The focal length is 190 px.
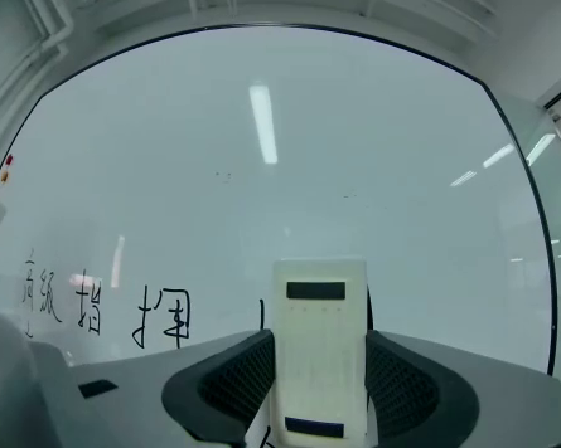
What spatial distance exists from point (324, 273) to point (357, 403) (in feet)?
0.237

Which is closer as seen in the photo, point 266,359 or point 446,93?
point 266,359

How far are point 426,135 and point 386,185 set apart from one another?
9.3 centimetres

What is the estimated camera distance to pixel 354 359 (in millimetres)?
76

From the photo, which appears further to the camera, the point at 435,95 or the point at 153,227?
the point at 435,95

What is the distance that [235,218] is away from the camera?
0.138 meters

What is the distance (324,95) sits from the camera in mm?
176

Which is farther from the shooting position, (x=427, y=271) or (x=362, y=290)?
(x=427, y=271)

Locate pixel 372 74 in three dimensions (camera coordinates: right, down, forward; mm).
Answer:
(105, -193, 190)

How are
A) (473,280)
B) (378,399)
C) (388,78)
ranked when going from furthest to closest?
(388,78), (473,280), (378,399)

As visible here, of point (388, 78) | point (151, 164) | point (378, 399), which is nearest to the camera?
point (378, 399)

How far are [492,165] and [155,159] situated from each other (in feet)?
1.205

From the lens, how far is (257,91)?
7.21 inches

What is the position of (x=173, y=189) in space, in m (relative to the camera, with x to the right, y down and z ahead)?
(-0.088, -0.028, 0.151)

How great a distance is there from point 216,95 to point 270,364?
24.0 cm

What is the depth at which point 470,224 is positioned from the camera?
12.0 cm

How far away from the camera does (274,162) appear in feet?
0.496

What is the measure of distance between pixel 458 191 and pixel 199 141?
24.5 centimetres

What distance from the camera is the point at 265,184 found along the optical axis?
145 mm

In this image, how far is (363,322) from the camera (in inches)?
3.28

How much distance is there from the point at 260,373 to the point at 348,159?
0.159 m

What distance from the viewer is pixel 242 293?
0.121m

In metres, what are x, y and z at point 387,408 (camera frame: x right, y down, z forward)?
(0.040, 0.077, 0.050)
